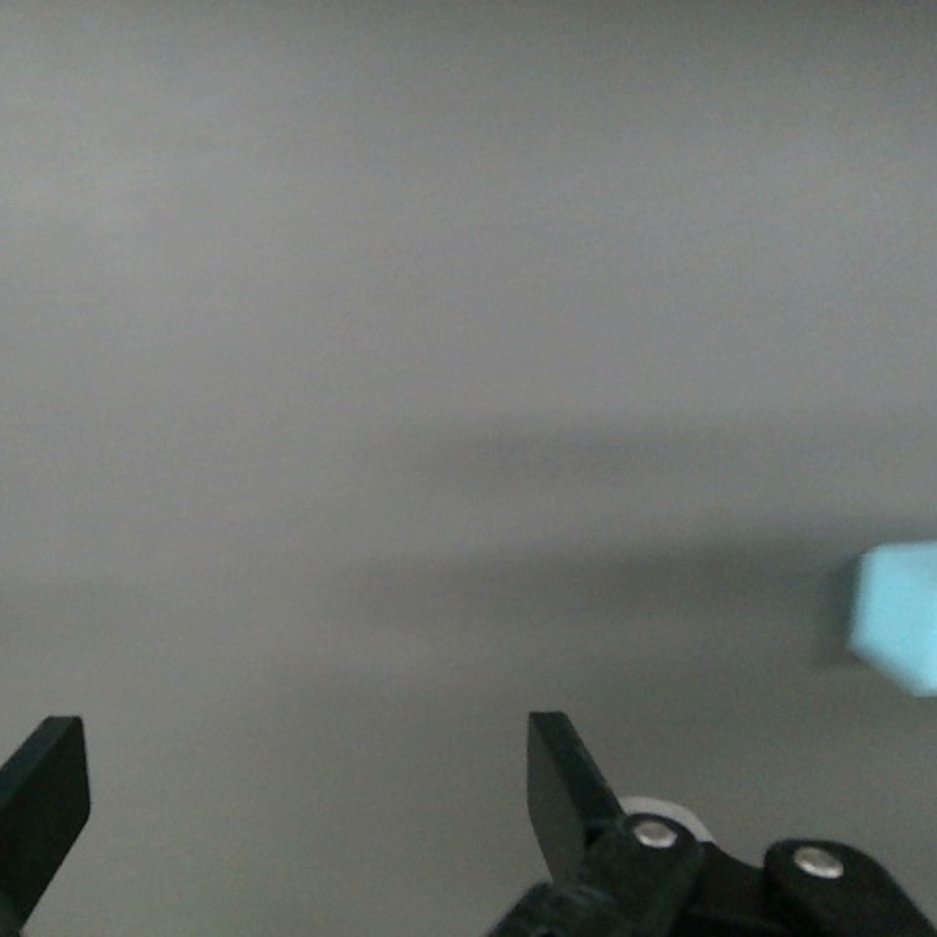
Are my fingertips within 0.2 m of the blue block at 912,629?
No.
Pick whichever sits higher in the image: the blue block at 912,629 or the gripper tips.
The blue block at 912,629.
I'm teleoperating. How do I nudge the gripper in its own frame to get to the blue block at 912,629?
0.317 m to the right, 0.044 m down, 0.248 m forward.
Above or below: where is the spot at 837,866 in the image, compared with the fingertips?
Below.
